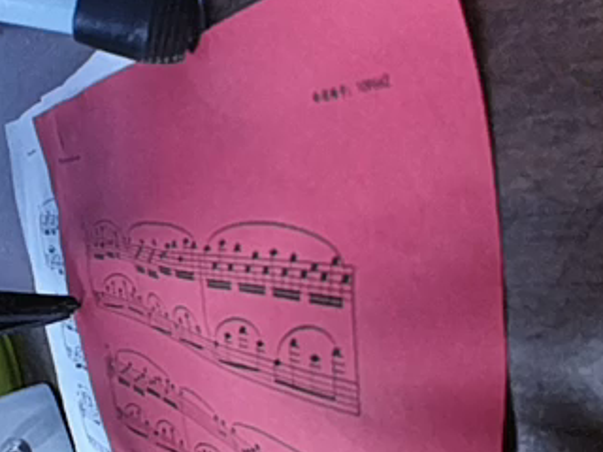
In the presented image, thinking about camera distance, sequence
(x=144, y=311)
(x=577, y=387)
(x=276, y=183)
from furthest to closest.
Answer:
(x=144, y=311), (x=276, y=183), (x=577, y=387)

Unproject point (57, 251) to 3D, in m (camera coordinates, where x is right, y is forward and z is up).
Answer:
(-0.106, 0.264, -0.010)

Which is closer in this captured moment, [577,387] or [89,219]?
[577,387]

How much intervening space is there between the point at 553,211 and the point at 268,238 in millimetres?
63

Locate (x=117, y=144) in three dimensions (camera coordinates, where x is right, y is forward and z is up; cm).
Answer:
(-5.3, 18.0, 2.4)

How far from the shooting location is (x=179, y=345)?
16.8cm

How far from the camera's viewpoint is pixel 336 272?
0.11 metres

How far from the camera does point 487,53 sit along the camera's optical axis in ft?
0.26

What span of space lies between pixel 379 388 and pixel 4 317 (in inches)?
6.67

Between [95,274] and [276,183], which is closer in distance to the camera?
[276,183]

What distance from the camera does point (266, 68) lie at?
118 millimetres

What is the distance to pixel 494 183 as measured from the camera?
0.271ft

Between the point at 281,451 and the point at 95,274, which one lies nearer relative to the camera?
the point at 281,451

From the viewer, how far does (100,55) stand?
18.7cm

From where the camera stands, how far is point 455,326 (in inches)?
3.61

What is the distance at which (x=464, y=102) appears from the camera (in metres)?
0.08

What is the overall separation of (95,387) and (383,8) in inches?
8.40

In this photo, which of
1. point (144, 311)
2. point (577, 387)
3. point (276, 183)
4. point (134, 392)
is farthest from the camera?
point (134, 392)

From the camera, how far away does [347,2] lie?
0.10 meters

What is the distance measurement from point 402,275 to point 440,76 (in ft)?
0.10

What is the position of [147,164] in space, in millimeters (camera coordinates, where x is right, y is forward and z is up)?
(-40, 164, 16)

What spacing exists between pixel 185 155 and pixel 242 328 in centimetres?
4.2

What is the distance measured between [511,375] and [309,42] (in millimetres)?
63
